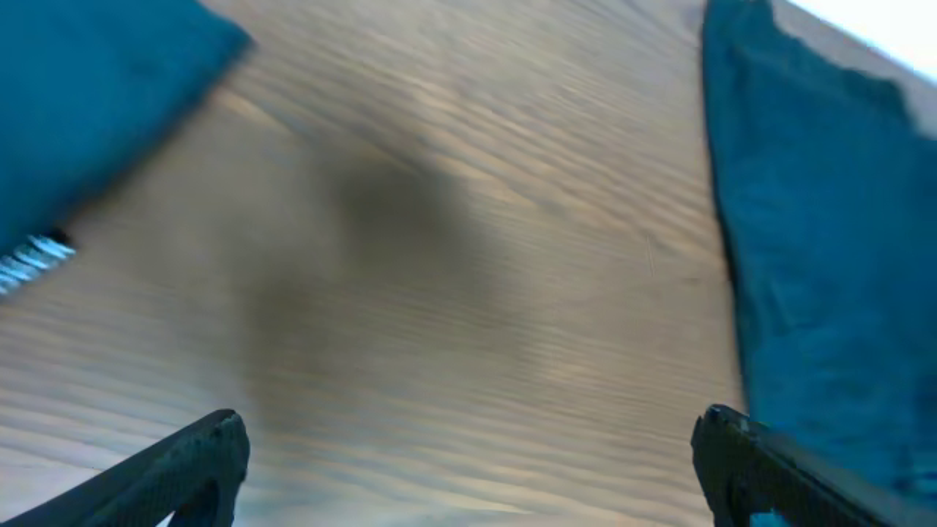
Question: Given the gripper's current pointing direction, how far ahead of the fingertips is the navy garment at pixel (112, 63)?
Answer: 14.3 centimeters ahead.

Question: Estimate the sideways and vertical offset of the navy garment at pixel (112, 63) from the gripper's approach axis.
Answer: It's 15.0 centimeters left and 6.1 centimeters up.

